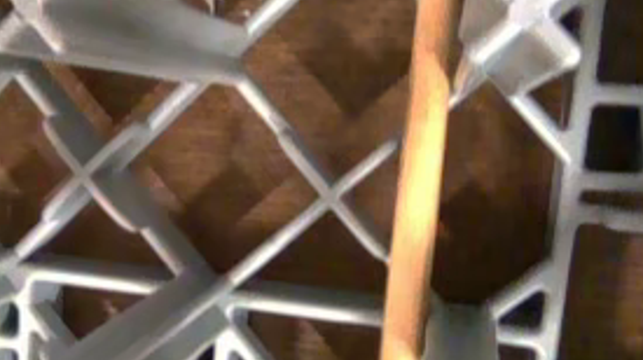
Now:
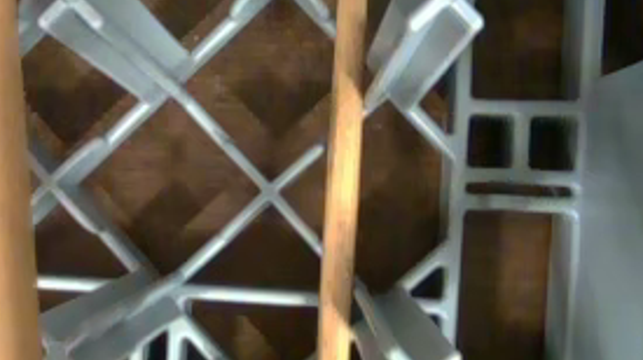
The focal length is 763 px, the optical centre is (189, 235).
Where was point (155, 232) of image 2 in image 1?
[210, 220]
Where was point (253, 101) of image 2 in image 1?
[325, 73]
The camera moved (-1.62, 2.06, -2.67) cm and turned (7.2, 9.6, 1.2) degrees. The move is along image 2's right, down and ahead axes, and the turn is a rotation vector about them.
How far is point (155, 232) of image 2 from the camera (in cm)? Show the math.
In image 1: (210, 220)
Lens distortion: small
Corrected for the turn = (210, 220) rotated by (-7.2, -9.6, -1.2) degrees = (82, 318)
Disparity in y = 318 - 232 = 86 px
Pixels from centre = 318 - 235 = 83 px
Depth = (focal length × move down - pixels from centre × move ahead) / disparity = (763 × 2.06 - 83 × (-2.67)) / 86 = (1571.78 - (-221.61)) / 86 = 1793.39 / 86 = 20.9 cm
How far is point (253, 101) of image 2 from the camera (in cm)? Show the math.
In image 1: (325, 73)
Lens distortion: small
Corrected for the turn = (325, 73) rotated by (-7.2, -9.6, -1.2) degrees = (192, 172)
Disparity in y = 172 - 101 = 71 px
Pixels from centre = 172 - 235 = -63 px
Depth = (focal length × move down - pixels from centre × move ahead) / disparity = (763 × 2.06 - (-63) × (-2.67)) / 71 = (1571.78 - 168.21) / 71 = 1403.57 / 71 = 19.8 cm
